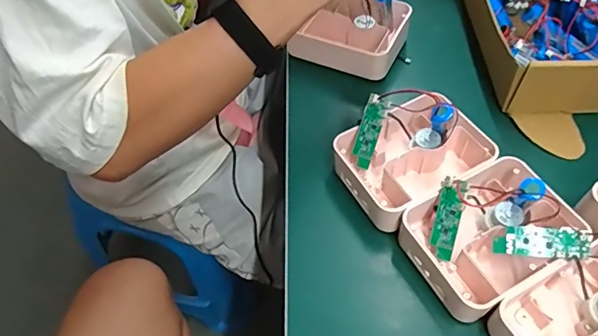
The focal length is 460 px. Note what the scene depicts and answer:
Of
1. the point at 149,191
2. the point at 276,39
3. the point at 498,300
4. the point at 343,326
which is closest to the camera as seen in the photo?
the point at 498,300

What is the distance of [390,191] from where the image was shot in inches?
17.36

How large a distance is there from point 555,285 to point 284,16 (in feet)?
1.031

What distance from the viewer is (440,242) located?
0.391 meters

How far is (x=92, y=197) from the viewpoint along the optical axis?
627 millimetres

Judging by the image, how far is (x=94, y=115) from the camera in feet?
1.200

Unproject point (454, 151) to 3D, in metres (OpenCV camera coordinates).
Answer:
(0.154, -0.017, 0.459)

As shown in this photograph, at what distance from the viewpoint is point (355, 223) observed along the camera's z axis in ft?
1.427

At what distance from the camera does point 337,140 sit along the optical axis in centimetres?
44.0

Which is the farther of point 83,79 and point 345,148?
point 345,148

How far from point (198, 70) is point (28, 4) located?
12.7 cm

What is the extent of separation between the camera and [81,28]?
35.4cm

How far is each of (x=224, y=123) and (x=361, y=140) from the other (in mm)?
320

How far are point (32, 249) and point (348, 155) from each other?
103.3 centimetres

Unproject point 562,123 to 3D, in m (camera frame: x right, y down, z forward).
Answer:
(0.274, -0.046, 0.479)

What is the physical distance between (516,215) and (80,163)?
1.211ft

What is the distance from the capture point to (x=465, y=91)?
51.9 cm

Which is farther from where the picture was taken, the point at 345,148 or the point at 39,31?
the point at 345,148

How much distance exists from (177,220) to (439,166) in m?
0.380

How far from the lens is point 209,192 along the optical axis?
635mm

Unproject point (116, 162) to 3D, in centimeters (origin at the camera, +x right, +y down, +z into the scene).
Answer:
(-15.8, -0.5, 40.0)

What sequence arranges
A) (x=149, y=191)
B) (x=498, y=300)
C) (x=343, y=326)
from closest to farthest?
(x=498, y=300), (x=343, y=326), (x=149, y=191)

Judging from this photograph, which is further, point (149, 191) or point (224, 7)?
point (149, 191)
